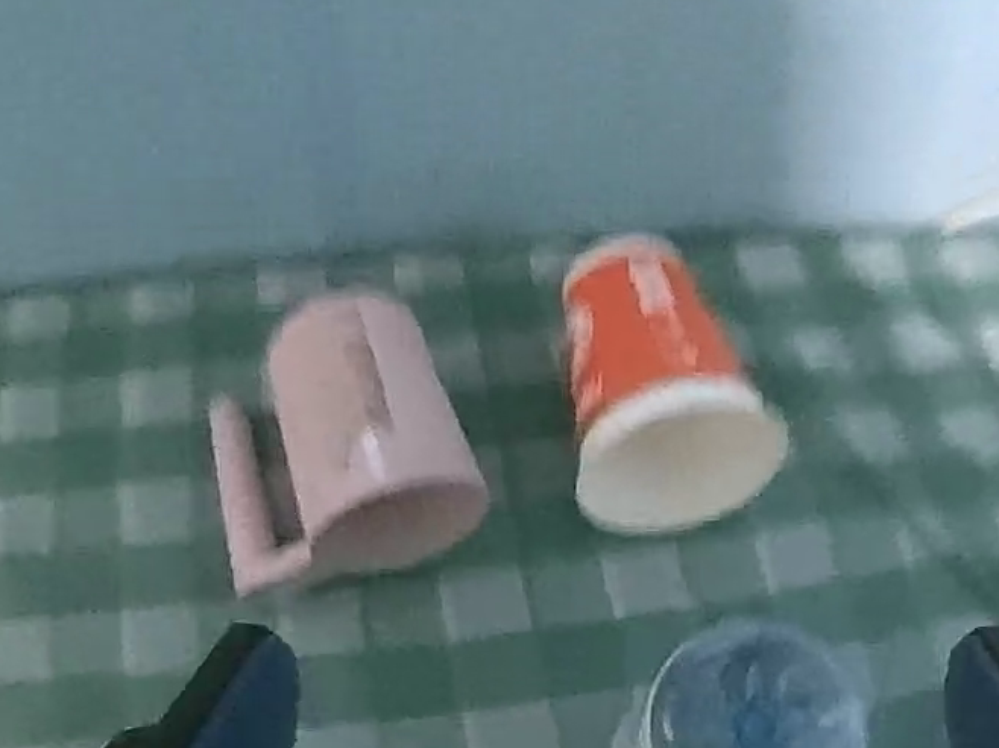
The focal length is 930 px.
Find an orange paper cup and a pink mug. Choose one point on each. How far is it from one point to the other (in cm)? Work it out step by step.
Orange paper cup: pixel (677, 427), depth: about 36.1 cm
Pink mug: pixel (381, 468), depth: about 32.8 cm
Offset in the image plane: about 10.9 cm
Depth offset = 36.1 - 32.8 = 3.3 cm
Distance = sqrt(offset in the image plane^2 + depth offset^2) = sqrt(10.9^2 + 3.3^2) = 11.4 cm
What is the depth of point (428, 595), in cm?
37.8
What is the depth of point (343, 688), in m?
0.351
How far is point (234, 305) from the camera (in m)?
0.437
